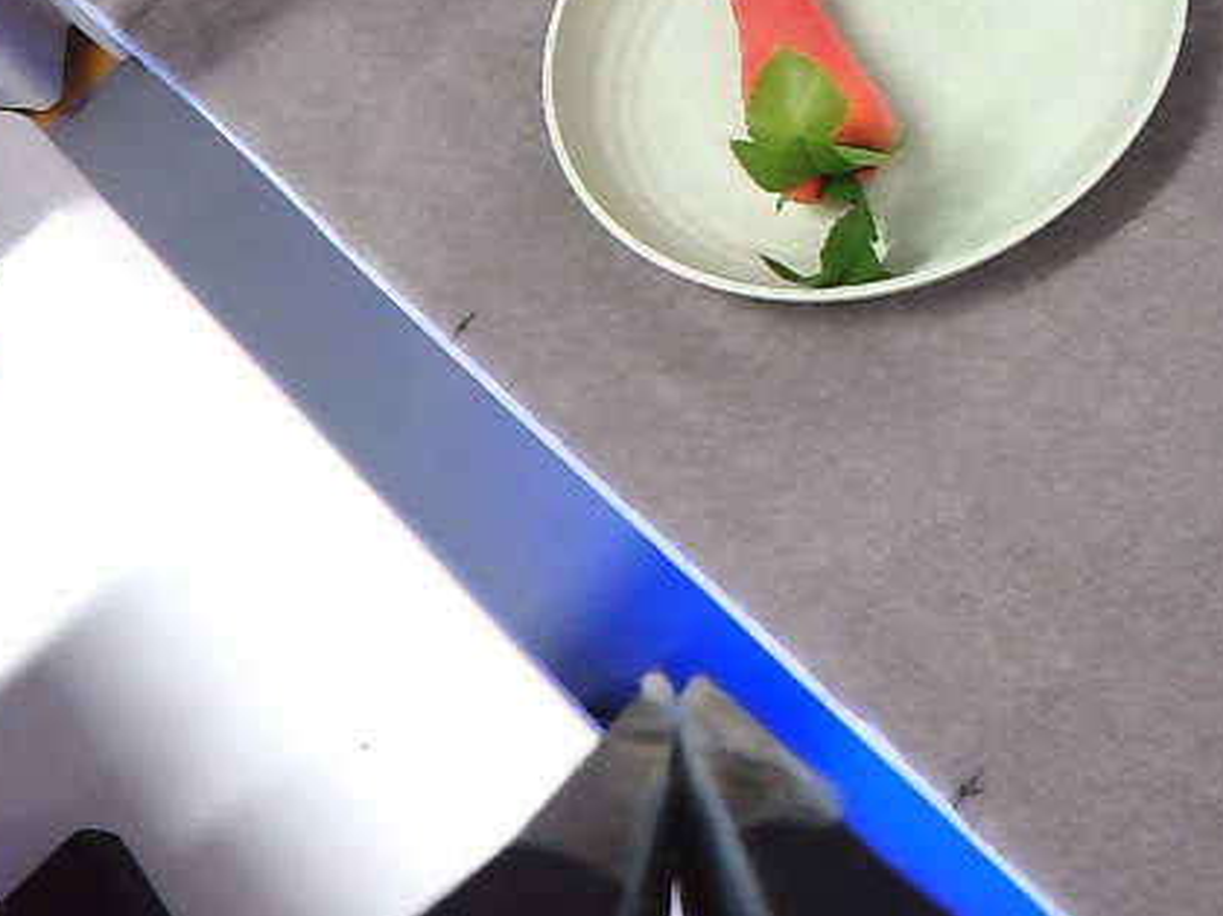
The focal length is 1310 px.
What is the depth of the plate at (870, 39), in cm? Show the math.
Physical size ≈ 19.9 cm
Opposite edges: (547, 39), (1180, 39)
Size in pixels = 1180 - 547 = 633 px
Depth = focal length × physical size / size in pixels = 1310 × 19.9 / 633 = 41.2 cm
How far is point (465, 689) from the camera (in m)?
0.38
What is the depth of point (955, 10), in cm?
42.7
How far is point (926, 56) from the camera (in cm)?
42.4
